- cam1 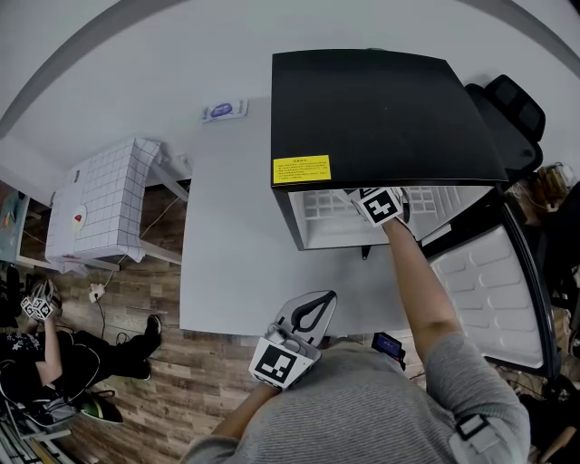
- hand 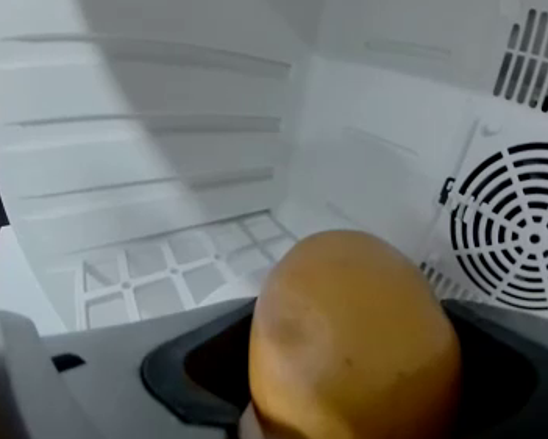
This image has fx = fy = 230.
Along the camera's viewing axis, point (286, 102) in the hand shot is 15.6 centimetres out.
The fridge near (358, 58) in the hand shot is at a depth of 12.0 centimetres.
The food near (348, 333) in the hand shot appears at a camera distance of 7.5 centimetres.
